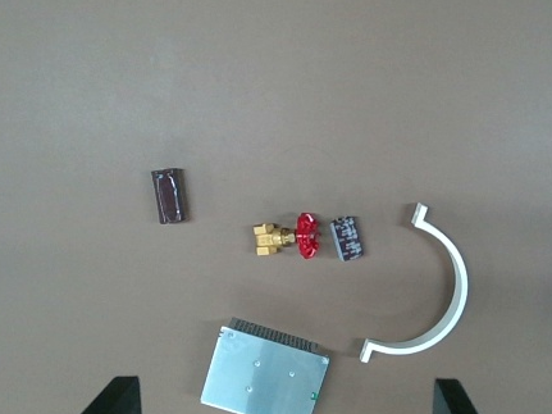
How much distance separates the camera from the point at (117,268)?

roughly 24.2 in

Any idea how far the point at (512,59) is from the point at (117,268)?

roughly 20.7 in

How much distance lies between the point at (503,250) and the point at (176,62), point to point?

roughly 17.5 in

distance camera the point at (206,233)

roughly 23.7 in

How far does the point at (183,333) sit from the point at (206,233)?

roughly 5.0 in

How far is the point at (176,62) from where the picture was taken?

roughly 23.0 in

